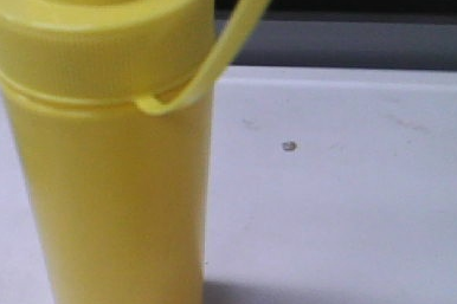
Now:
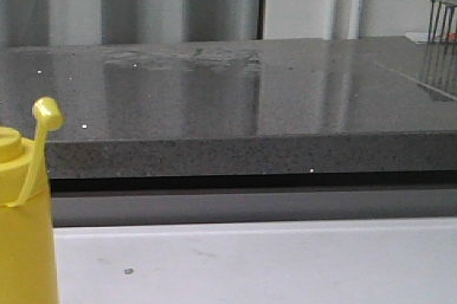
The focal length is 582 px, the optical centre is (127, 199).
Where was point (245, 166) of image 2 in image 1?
out of view
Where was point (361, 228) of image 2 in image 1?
out of view
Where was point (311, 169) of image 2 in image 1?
out of view
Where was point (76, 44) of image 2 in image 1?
out of view
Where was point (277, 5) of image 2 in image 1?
out of view
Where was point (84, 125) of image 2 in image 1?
out of view
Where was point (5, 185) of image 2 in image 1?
[137, 59]
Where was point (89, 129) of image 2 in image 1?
out of view
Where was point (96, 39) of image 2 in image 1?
out of view
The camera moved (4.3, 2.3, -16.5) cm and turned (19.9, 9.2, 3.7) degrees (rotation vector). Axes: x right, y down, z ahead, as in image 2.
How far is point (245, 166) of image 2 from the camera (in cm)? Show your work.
Same point in image 1: out of view, so can't triangulate
Depth by eye ≈ 57.6 cm
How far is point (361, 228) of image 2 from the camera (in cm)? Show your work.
Same point in image 1: out of view, so can't triangulate
Depth by eye ≈ 58.6 cm
